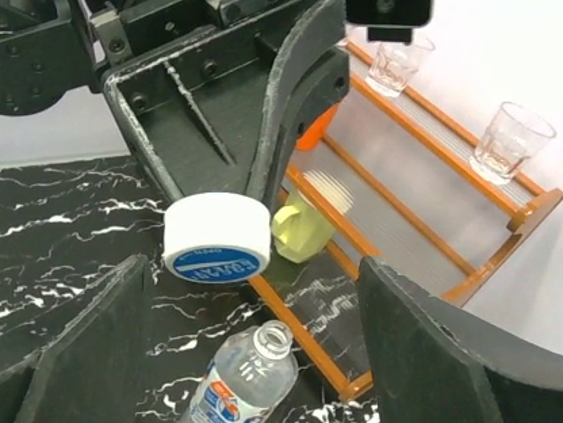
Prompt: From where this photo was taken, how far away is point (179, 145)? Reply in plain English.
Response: Roughly 0.182 meters.

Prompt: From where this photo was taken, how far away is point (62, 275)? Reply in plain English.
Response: Roughly 0.621 meters.

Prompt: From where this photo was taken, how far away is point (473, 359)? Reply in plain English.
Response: Roughly 0.076 meters.

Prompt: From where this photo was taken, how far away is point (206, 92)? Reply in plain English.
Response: Roughly 0.198 meters.

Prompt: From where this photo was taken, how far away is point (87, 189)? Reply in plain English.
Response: Roughly 0.744 meters.

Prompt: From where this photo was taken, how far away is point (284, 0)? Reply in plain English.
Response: Roughly 0.205 meters.

